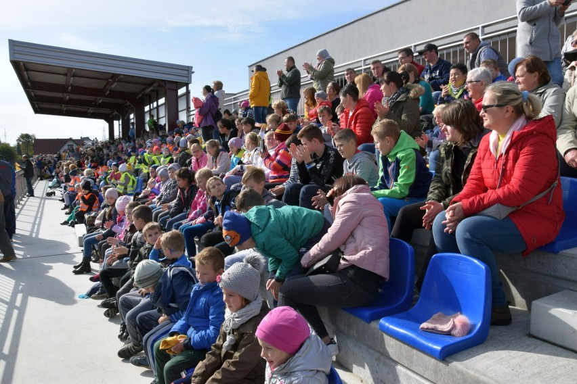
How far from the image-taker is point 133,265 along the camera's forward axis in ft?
19.4

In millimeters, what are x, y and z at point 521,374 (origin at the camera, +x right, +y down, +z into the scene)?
(1120, 876, 2186)

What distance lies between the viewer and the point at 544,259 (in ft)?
9.58

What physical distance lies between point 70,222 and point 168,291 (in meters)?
10.6

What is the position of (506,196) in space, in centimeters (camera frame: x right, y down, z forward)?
(131, 3, 275)

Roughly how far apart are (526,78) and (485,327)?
7.73 ft

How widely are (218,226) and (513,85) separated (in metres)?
3.89

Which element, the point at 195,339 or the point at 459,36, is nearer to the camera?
the point at 195,339

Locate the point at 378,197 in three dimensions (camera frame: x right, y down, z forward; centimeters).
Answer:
(83, 5, 420)

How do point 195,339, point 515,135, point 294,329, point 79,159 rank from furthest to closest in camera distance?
1. point 79,159
2. point 195,339
3. point 515,135
4. point 294,329

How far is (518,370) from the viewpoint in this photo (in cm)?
222

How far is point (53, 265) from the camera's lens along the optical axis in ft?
28.1

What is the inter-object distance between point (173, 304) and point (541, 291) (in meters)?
2.96

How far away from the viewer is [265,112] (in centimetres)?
1214

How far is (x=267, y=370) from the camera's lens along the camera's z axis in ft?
8.29

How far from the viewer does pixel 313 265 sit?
3453mm

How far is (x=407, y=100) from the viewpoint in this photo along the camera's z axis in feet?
18.9

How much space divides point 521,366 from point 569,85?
344cm

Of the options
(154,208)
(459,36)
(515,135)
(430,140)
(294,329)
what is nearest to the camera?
(294,329)

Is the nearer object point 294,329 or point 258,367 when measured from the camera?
point 294,329

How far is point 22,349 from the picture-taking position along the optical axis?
490cm

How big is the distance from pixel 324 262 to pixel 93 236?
6495 mm

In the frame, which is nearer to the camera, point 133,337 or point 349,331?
point 349,331
